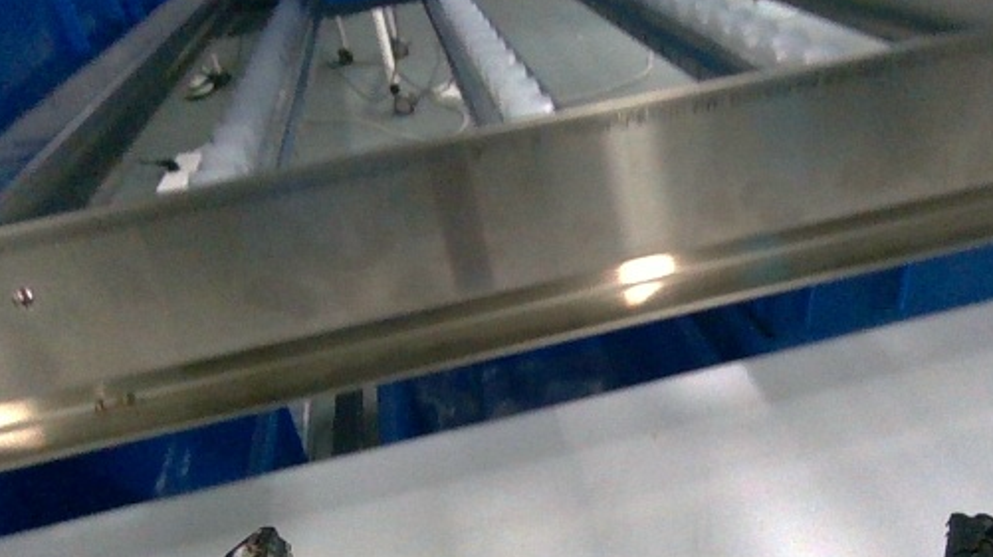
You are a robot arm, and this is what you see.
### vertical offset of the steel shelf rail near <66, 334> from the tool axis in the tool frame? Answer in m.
down 0.066

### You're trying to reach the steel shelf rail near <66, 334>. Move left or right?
left

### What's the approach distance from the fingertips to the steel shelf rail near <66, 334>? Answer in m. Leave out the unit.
0.182

